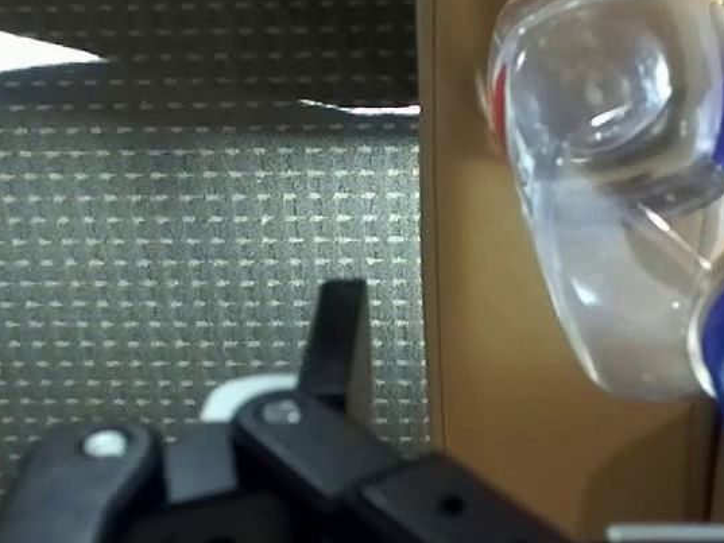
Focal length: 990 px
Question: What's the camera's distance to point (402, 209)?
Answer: 1029 mm.

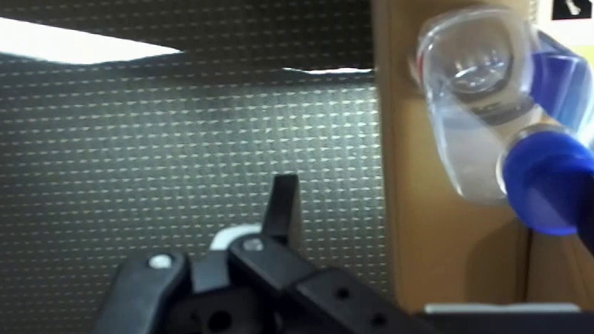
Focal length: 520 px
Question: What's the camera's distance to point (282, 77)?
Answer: 1023 mm.

